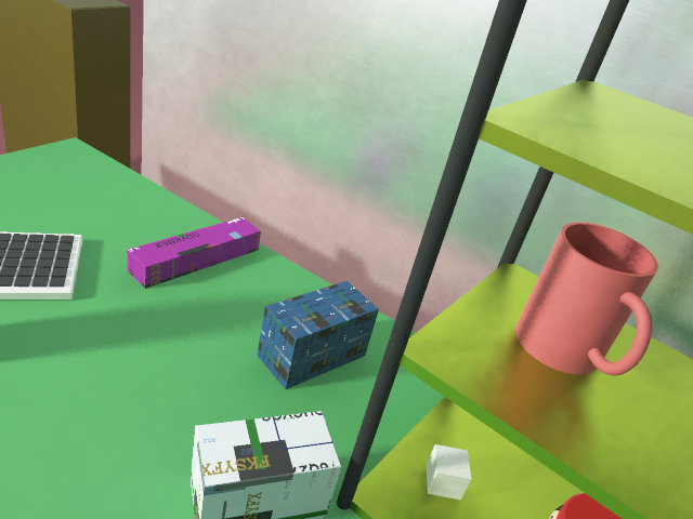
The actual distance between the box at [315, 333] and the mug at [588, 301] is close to three hundred three millimetres.
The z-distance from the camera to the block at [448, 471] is five hundred sixty-five millimetres.
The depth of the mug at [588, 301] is four hundred thirty-seven millimetres.
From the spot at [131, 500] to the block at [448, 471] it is two hundred ninety-four millimetres.
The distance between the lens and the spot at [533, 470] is six hundred thirty-one millimetres.
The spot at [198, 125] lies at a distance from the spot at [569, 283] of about eight hundred fifty-seven millimetres.
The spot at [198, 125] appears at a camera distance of one thousand one hundred eighteen millimetres.
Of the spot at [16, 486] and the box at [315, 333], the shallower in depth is the spot at [16, 486].
